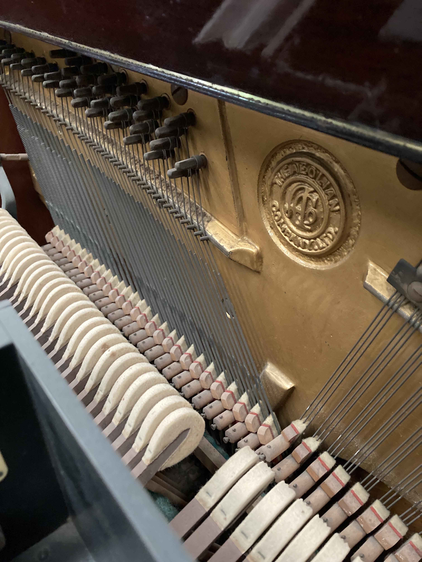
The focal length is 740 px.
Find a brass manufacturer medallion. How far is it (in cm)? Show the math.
Pixel: (309, 203)
Edges: (285, 143), (332, 263)
Size in the image = √((332 - 285)² + (263 - 143)²) = 129 px
True size ≈ 7.0 cm
Depth = focal length × true size / size in the image = 740 × 7.0 / 129 = 40.2 cm
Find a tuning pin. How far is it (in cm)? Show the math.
Pixel: (187, 166)
Edges: (167, 175), (206, 158)
Size in the image = √((206 - 167)² + (175 - 158)²) = 43 px
True size ≈ 2.6 cm
Depth = focal length × true size / size in the image = 740 × 2.6 / 43 = 44.7 cm
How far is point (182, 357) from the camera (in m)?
0.528
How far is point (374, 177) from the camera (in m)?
0.361
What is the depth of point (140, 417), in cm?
43.8
